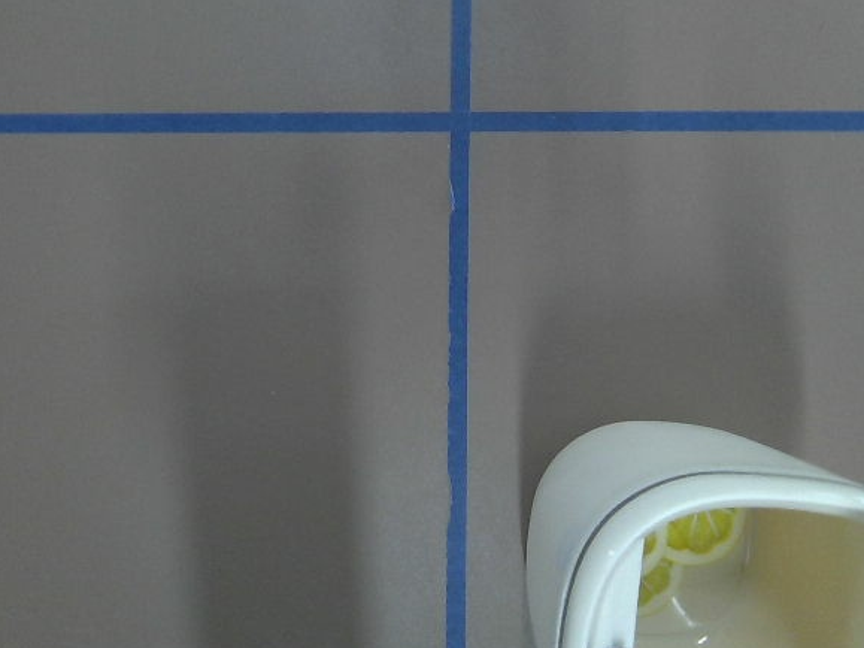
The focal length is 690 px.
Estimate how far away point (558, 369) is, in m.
0.356
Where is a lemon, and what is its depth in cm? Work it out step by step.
Pixel: (700, 538)
Edge pixels: (668, 543), (740, 531)
Span in pixels = sqrt((740 - 668)^2 + (543 - 531)^2) = 73 px
Physical span ≈ 3.7 cm
Distance = focal length * physical span / span in pixels = 690 * 3.7 / 73 = 35.0 cm
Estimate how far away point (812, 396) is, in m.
0.354
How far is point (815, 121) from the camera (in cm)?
35.0
